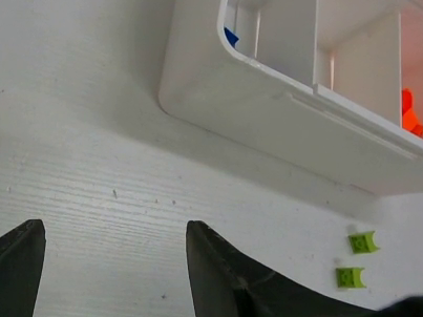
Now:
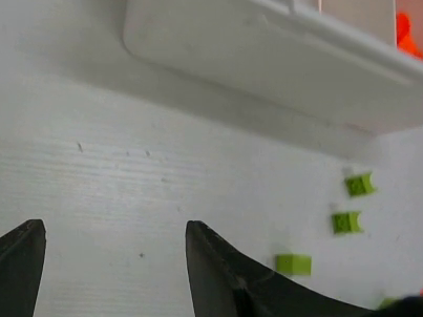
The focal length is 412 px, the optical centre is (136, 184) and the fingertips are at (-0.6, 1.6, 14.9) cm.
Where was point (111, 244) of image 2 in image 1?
[137, 284]
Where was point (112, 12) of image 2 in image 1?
[148, 73]
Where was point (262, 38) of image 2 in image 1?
[285, 109]
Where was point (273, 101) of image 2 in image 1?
[288, 161]
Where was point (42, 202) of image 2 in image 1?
[77, 241]
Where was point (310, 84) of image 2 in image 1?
[323, 150]
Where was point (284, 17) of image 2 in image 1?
[308, 96]
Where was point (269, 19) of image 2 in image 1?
[294, 96]
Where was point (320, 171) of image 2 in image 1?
[327, 227]
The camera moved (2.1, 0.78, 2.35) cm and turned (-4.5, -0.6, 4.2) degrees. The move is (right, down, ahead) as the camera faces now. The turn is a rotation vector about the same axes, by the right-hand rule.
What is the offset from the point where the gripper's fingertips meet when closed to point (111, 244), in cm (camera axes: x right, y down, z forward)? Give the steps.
Match in image 1: (137, 284)
Lens distortion: small
With the camera's turn undone = (137, 284) rotated by (4.5, 0.6, -4.2) degrees = (147, 250)
Disparity in x = 147 − 111 = 36 px
Pixels from centre = 147 − 136 = 11 px
Depth = (focal length × move right − pixels from centre × move ahead) / disparity = (412 × 2.1 − 11 × 2.35) / 36 = (865.2 − 25.85) / 36 = 839.35 / 36 = 23.3 cm
Right of the camera = (x − centre x) × depth / focal length = (111 − 136) × 23.3 / 412 = -1.4 cm
Down from the camera = (y − centre y) × depth / focal length = (244 − 184) × 23.3 / 412 = 3.4 cm
Offset = (right, down, depth) − fingertips = (-1.4, 3.4, 23.3) − (-0.6, 1.6, 14.9) = (-0.8, 1.8, 8.4) cm
If I closed now, would that point be between the fingertips? no
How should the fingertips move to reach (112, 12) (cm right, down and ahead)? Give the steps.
Match in image 1: (148, 73)
Lens distortion: small
With the camera's turn undone = (148, 73) rotated by (4.5, 0.6, -4.2) degrees = (143, 37)
Disparity in x = 143 − 112 = 31 px
Pixels from centre = 143 − 136 = 7 px
Depth = (focal length × move right − pixels from centre × move ahead) / disparity = (412 × 2.1 − 7 × 2.35) / 31 = (865.2 − 16.45) / 31 = 848.75 / 31 = 27.4 cm
Right of the camera = (x − centre x) × depth / focal length = (112 − 136) × 27.4 / 412 = -1.6 cm
Down from the camera = (y − centre y) × depth / focal length = (12 − 184) × 27.4 / 412 = -11.4 cm
Offset = (right, down, depth) − fingertips = (-1.6, -11.4, 27.4) − (-0.6, 1.6, 14.9) = (-1.0, -13.0, 12.5) cm
If I closed now, would that point be between the fingertips? no
